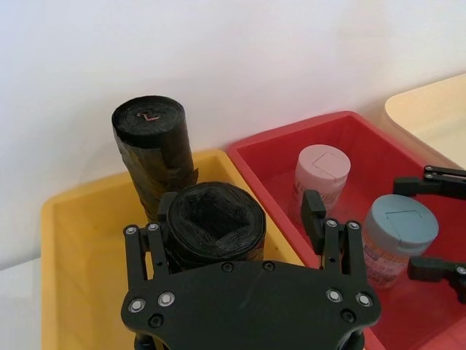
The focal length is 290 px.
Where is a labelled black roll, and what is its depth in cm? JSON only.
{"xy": [149, 123], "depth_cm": 18.6}
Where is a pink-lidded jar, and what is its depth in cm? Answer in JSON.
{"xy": [322, 168], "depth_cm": 28.1}
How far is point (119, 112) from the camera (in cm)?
19.5
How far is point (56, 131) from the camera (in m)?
0.241
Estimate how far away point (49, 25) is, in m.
0.193
